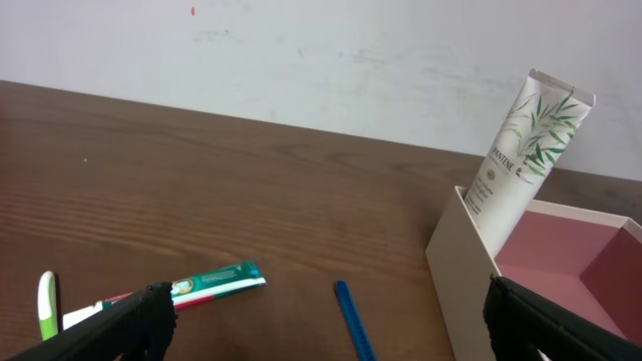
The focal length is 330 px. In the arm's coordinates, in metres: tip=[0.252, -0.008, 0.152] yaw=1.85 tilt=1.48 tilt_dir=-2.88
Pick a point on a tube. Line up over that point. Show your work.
Tube: at (552, 108)
Going straight down, the gripper lands: below the picture
Error right in the picture ≈ 0.161 m
Error up in the picture ≈ 0.164 m
Picture right, in the arm's axes = (cos(yaw), sin(yaw)) = (cos(1.85), sin(1.85)) = (-0.276, 0.961)
Picture up, in the arm's axes = (-sin(yaw), cos(yaw)) = (-0.961, -0.276)
Move = error right × picture right + error up × picture up = 0.161 × (-0.276, 0.961) + 0.164 × (-0.961, -0.276) = (-0.202, 0.109) m
Goal = tip + move = (0.252, -0.008) + (-0.202, 0.109) = (0.050, 0.101) m
Length of the move = √((-0.202)² + 0.109²) = 0.230 m
Lined up to begin with (within 0.02 m)? 0.230 ≥ 0.02, so no
